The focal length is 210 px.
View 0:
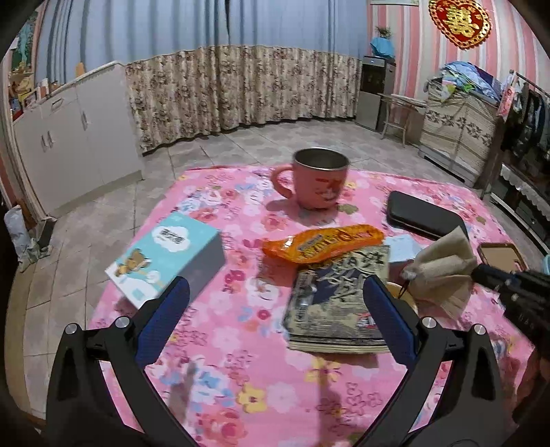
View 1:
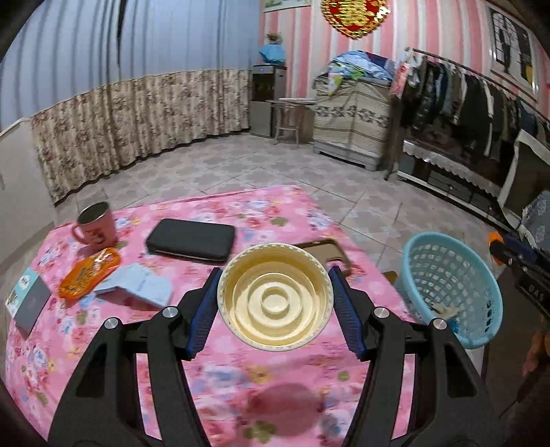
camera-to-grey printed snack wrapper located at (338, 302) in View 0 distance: 163 mm
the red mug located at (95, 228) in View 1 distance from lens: 265 mm
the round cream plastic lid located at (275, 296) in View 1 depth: 104 mm
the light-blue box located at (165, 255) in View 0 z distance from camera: 170 mm
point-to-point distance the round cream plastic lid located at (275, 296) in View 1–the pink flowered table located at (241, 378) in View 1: 141 mm
